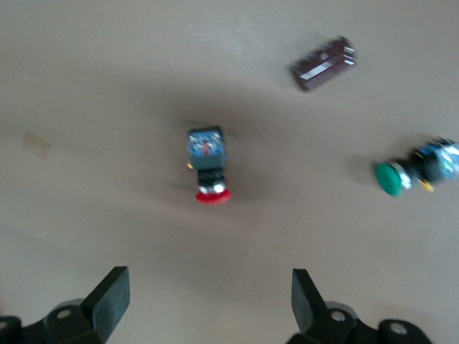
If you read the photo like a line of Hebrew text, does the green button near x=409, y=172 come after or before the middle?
Before
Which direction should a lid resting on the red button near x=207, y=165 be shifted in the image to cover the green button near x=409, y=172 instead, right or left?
Right
